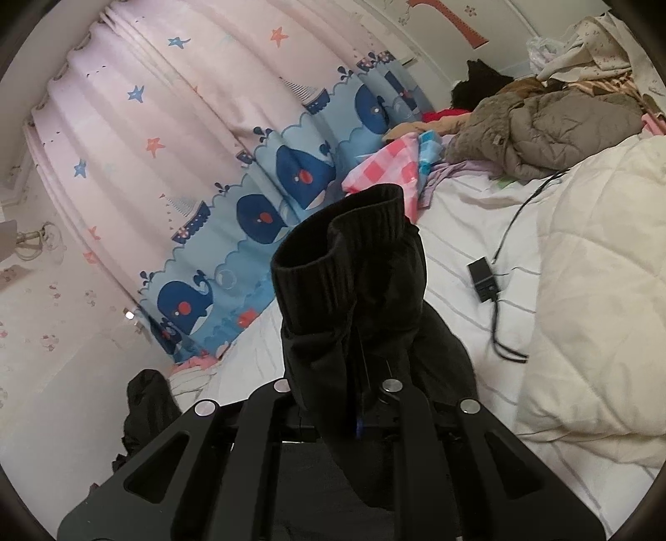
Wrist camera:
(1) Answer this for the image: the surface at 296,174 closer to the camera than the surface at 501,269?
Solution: No.
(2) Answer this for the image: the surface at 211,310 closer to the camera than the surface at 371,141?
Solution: No.
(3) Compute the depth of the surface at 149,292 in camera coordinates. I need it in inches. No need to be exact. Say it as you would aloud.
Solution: Thirty-seven inches.
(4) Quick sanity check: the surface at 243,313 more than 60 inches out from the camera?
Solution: No.
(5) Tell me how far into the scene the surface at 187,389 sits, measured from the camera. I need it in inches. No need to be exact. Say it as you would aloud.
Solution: Thirty-six inches.
